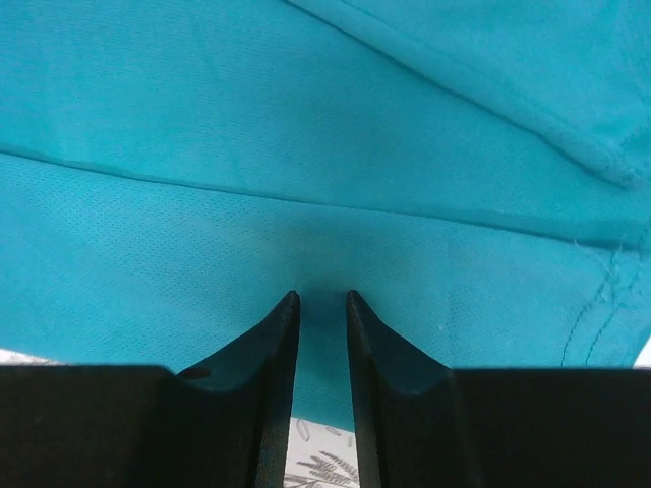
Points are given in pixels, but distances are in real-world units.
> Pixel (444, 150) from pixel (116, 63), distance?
About 11.2 cm
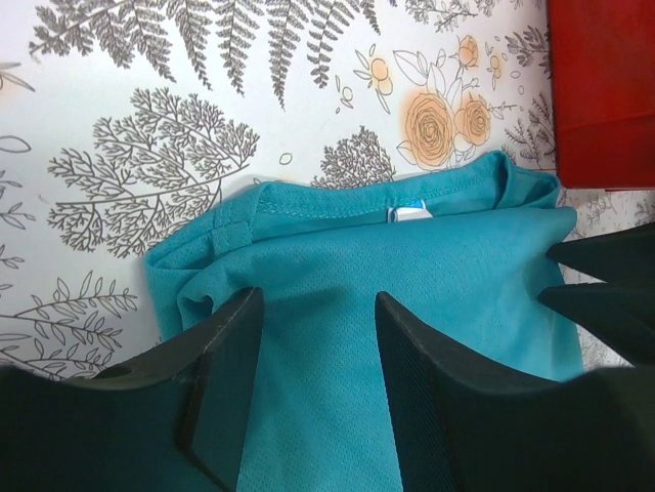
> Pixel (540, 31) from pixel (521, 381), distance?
About 28.9 cm
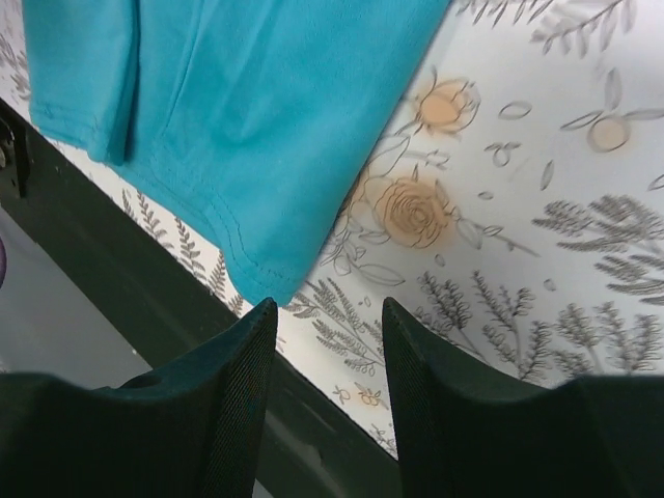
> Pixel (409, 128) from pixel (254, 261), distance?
About 8.9 cm
